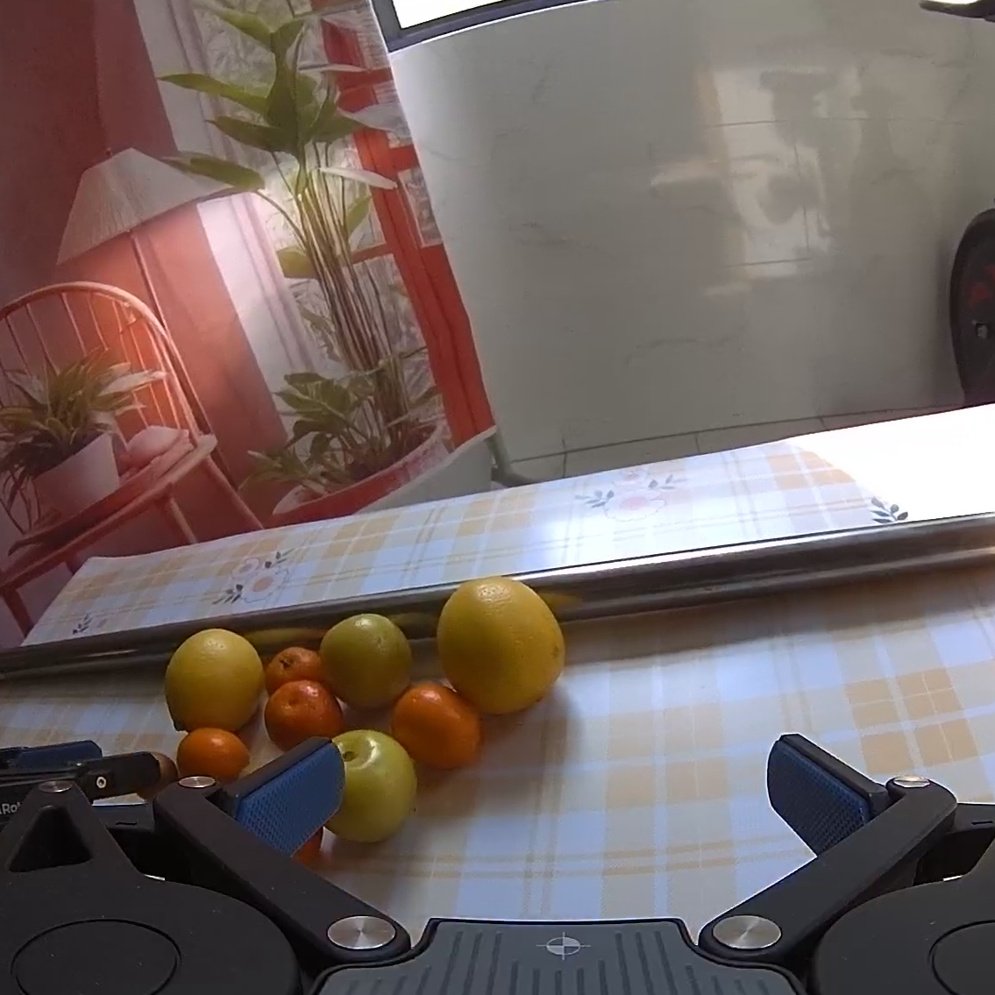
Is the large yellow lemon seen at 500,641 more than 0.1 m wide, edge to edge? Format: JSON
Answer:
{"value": false}
